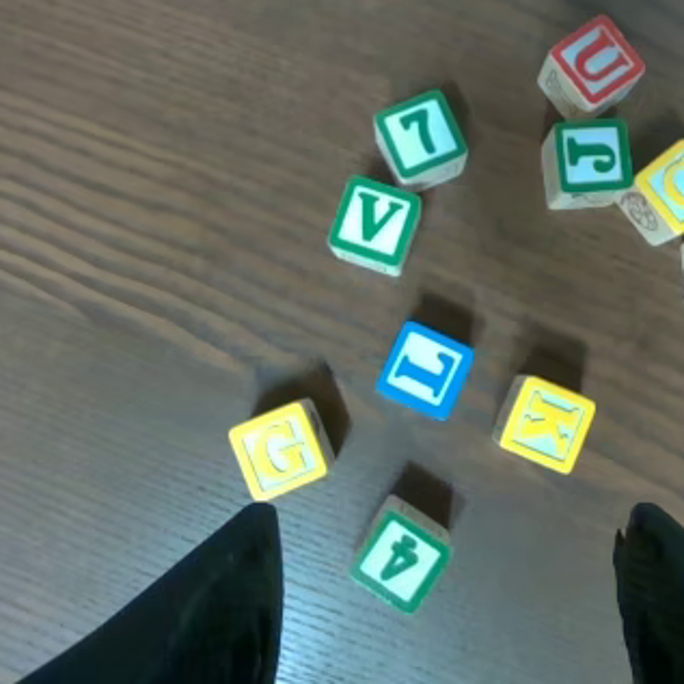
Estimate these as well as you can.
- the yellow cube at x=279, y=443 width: 3.4 cm
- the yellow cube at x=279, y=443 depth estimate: 26.6 cm
